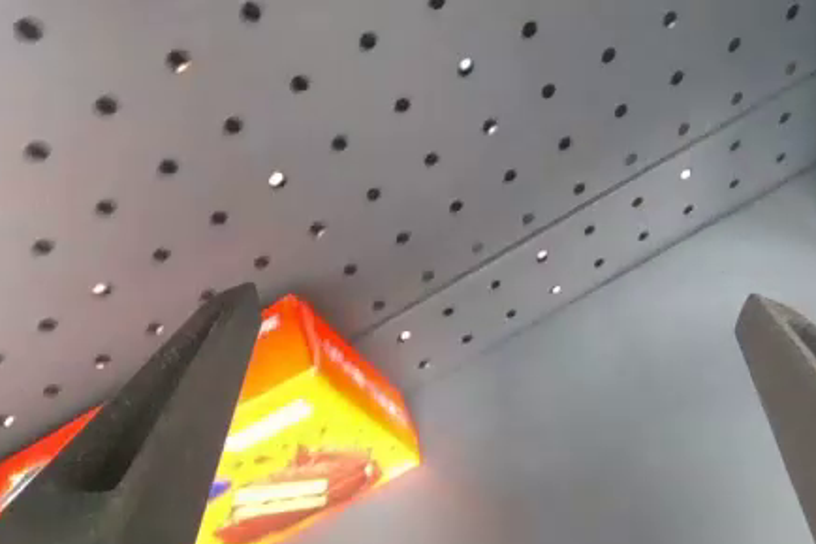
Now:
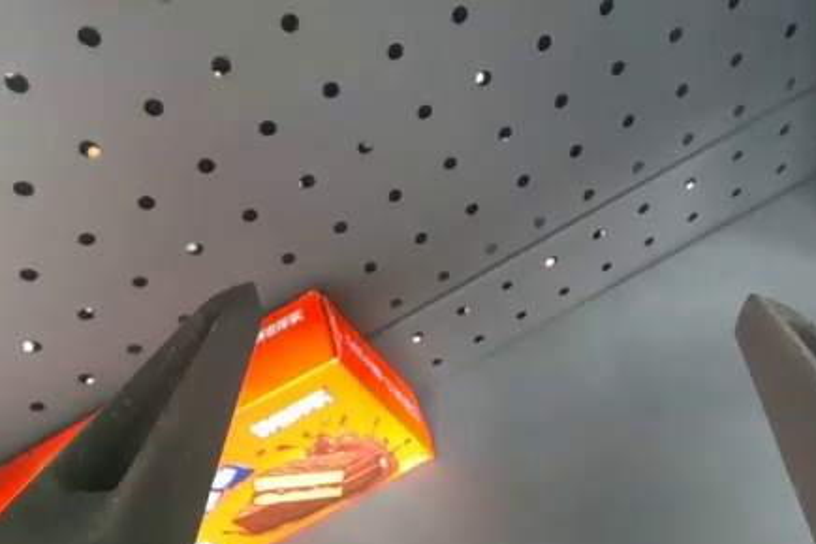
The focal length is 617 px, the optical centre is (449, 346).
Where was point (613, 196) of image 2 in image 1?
[605, 190]
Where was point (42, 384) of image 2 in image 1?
[5, 398]
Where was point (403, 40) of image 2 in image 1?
[376, 29]
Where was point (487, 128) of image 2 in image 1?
[471, 121]
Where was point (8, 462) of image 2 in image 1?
out of view
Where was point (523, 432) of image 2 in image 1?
[514, 436]
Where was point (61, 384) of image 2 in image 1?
[25, 398]
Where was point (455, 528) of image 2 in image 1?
[444, 537]
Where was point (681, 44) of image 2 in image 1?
[676, 28]
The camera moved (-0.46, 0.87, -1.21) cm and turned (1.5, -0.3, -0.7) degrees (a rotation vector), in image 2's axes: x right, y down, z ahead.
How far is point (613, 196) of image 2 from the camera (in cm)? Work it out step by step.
Match in image 1: (605, 190)
Lens distortion: small
Corrected for the turn = (605, 190) rotated by (-1.5, 0.3, 0.7) degrees = (609, 209)
Disparity in y = 209 - 196 = 13 px
Pixels from centre = 209 - 346 = -137 px
Depth = (focal length * move down - pixels from centre * move ahead) / disparity = (617 * 0.87 - (-137) * (-1.21)) / 13 = (536.79 - 165.77) / 13 = 371.02 / 13 = 28.5 cm
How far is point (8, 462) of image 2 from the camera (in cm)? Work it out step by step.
Match in image 1: out of view, so can't triangulate
Depth by eye ~ 27.2 cm
